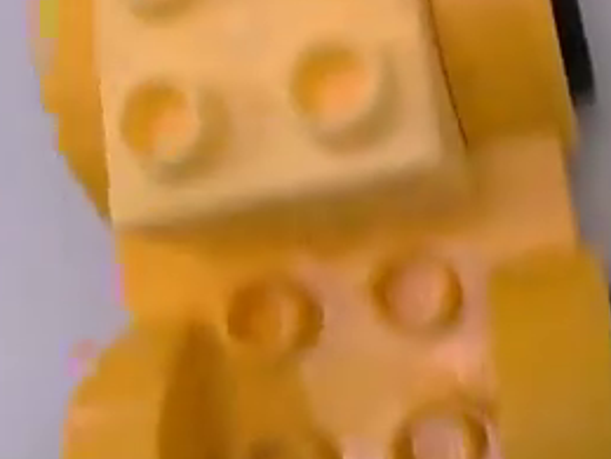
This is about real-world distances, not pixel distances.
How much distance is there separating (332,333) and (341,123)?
0.086 ft

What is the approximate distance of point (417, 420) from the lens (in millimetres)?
91

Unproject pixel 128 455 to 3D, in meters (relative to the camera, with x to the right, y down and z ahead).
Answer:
(-0.016, 0.021, 0.089)

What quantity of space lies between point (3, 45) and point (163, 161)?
74 millimetres

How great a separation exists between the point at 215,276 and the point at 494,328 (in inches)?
1.26

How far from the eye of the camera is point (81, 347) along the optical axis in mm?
133

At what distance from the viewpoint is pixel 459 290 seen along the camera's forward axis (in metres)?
0.093

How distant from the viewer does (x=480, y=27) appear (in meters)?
0.085

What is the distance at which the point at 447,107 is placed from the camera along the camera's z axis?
0.281 ft

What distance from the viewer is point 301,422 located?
0.316ft

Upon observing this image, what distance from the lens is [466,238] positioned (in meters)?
0.093

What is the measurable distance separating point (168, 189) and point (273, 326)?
21 mm

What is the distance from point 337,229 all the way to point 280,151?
1.4 cm

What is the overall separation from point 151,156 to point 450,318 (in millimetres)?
33

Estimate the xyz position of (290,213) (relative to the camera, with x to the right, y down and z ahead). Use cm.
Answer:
(-0.1, -0.2, 8.7)

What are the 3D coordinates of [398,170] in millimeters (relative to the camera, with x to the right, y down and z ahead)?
(8, -5, 80)

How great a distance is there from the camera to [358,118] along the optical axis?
0.260 feet

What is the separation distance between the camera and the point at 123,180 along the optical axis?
0.087 metres
